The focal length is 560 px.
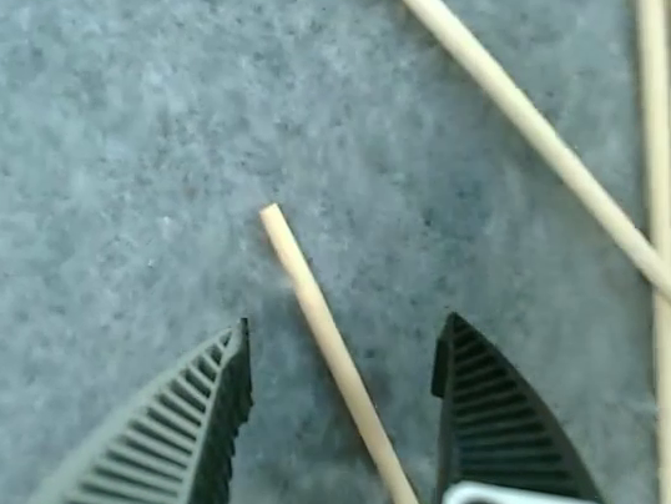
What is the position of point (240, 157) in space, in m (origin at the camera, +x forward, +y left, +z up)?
(0.137, 0.023, 0.023)

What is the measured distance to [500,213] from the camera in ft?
0.515

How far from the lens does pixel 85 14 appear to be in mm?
125

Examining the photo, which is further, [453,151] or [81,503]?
[453,151]

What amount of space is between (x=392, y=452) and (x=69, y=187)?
0.345ft

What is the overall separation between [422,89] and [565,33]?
4.4 cm

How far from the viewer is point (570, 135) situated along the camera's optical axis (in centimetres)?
16.0

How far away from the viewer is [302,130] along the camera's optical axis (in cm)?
14.0

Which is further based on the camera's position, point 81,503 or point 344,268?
point 344,268

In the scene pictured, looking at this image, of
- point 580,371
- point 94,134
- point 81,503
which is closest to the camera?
point 81,503

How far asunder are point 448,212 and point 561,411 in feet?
0.231

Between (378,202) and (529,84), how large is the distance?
0.172 feet

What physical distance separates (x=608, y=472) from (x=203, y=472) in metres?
0.138

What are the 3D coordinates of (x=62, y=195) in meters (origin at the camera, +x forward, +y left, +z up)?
(0.127, 0.062, 0.013)

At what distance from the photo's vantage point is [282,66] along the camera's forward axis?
137mm

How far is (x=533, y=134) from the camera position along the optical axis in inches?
5.89

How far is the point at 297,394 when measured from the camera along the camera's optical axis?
147 mm

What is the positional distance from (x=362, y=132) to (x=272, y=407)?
74mm

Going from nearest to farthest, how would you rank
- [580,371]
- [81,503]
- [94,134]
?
1. [81,503]
2. [94,134]
3. [580,371]

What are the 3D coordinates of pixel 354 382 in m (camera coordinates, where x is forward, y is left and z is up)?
(0.146, -0.005, -0.034)

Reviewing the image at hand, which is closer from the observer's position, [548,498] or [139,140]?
[548,498]

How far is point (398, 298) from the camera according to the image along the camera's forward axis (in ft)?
0.500

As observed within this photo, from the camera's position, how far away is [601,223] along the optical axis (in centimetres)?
16.0
